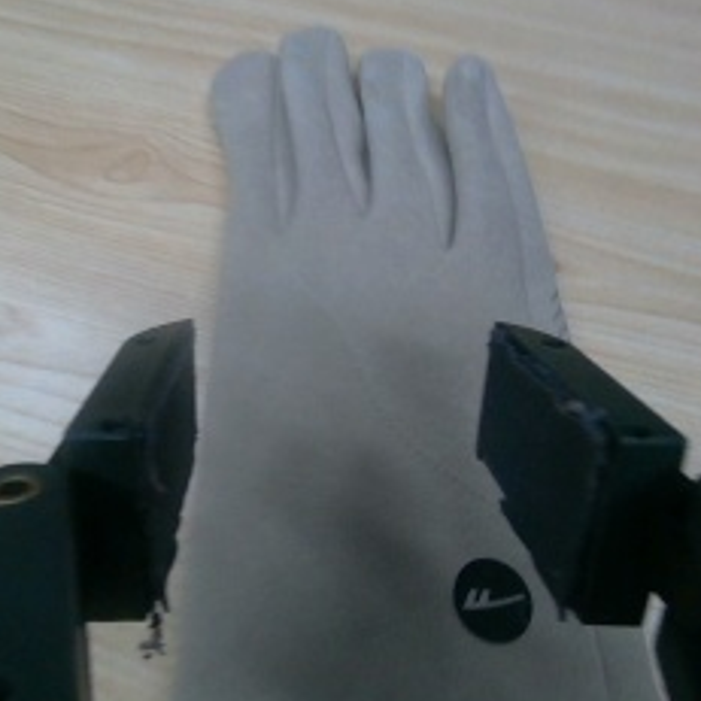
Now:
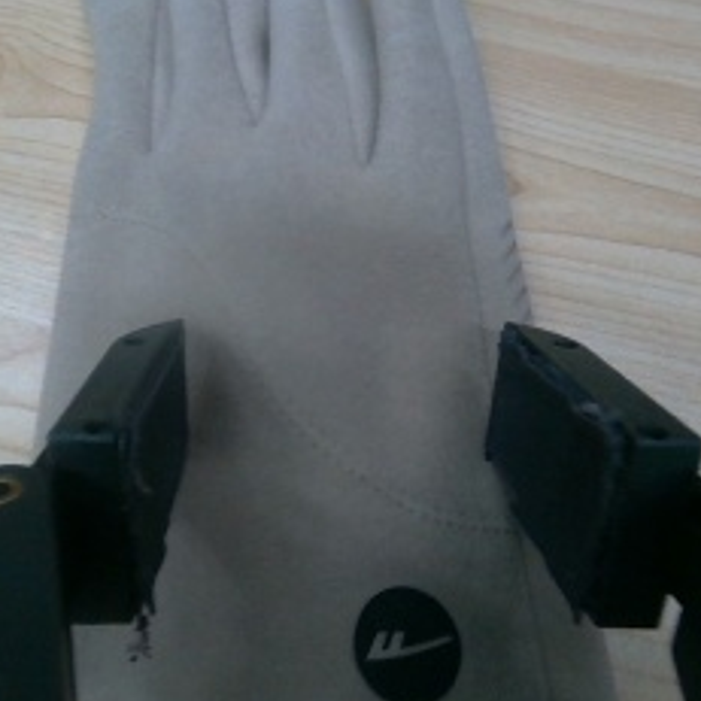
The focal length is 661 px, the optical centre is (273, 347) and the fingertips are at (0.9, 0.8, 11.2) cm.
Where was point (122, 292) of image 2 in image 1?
[264, 340]
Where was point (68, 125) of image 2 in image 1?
[204, 209]
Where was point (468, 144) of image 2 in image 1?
[524, 233]
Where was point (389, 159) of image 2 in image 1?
[466, 244]
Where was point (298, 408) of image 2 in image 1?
[405, 425]
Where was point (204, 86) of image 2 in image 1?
[322, 186]
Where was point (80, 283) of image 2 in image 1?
[231, 332]
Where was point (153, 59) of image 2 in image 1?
[274, 161]
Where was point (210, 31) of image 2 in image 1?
[324, 144]
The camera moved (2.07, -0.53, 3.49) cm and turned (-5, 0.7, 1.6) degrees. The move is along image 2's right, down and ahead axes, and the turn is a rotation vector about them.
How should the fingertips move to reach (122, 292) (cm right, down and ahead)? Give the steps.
Same point in image 1: (264, 340)
Lens distortion: small
With the camera's turn undone = (264, 340) rotated by (5, -0.7, -1.6) degrees = (255, 282)
Shift in x = 255 - 122 = 133 px
Pixels from centre = 255 - 273 = -18 px
Depth = (focal length * move right - pixels from centre * move ahead) / shift = (661 * 2.07 - (-18) * 3.49) / 133 = (1368.27 - (-62.82)) / 133 = 1431.09 / 133 = 10.8 cm
Right of the camera = (x - centre x) * depth / focal length = (122 - 273) * 10.8 / 661 = -2.5 cm
Down from the camera = (y - centre y) * depth / focal length = (292 - 347) * 10.8 / 661 = -0.9 cm
Offset = (right, down, depth) - fingertips = (-2.5, -0.9, 10.8) - (0.9, 0.8, 11.2) = (-3.4, -1.7, -0.4) cm
Is that point where the fingertips would close? maybe
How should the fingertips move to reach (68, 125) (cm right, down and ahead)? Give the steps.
Same point in image 1: (204, 209)
Lens distortion: small
With the camera's turn undone = (204, 209) rotated by (5, -0.7, -1.6) degrees = (189, 149)
Shift in x = 189 - 68 = 121 px
Pixels from centre = 189 - 273 = -84 px
Depth = (focal length * move right - pixels from centre * move ahead) / shift = (661 * 2.07 - (-84) * 3.49) / 121 = (1368.27 - (-293.16)) / 121 = 1661.43 / 121 = 13.7 cm
Right of the camera = (x - centre x) * depth / focal length = (68 - 273) * 13.7 / 661 = -4.2 cm
Down from the camera = (y - centre y) * depth / focal length = (125 - 347) * 13.7 / 661 = -4.6 cm
Offset = (right, down, depth) - fingertips = (-4.2, -4.6, 13.7) - (0.9, 0.8, 11.2) = (-5.1, -5.4, 2.5) cm
Is that point where the fingertips would close? no
